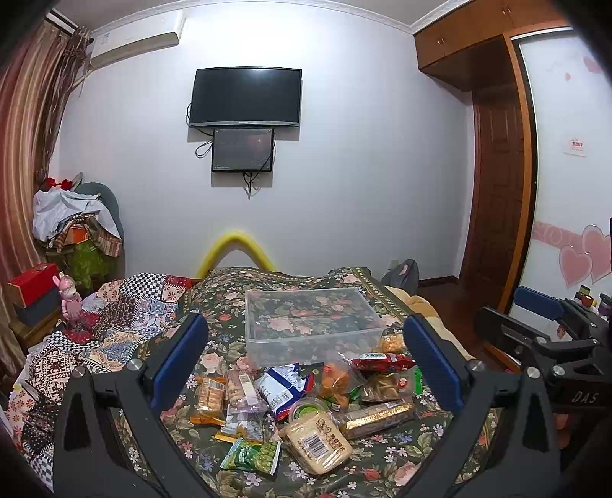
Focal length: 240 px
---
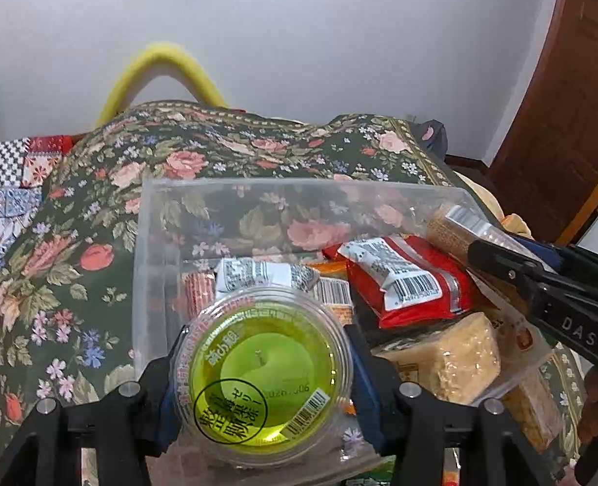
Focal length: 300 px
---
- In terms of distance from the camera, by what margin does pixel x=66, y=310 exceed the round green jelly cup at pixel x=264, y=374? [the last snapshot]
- around 7 centimeters
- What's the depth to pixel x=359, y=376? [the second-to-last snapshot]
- around 31 centimeters
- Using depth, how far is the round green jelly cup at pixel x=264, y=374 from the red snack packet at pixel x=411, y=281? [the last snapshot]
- around 11 centimeters
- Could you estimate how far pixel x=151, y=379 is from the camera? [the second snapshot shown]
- around 8 centimeters
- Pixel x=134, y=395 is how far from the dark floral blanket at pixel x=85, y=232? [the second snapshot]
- around 21 centimeters
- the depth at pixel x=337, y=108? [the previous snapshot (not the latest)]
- around 146 centimeters
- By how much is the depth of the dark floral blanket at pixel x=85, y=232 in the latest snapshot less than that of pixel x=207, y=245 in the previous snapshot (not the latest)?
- 131 centimeters
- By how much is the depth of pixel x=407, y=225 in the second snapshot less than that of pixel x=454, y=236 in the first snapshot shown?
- 178 centimeters
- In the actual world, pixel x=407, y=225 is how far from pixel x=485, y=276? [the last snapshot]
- around 9 centimeters
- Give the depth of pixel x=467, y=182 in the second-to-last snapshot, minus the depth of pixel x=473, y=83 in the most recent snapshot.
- 50 centimeters
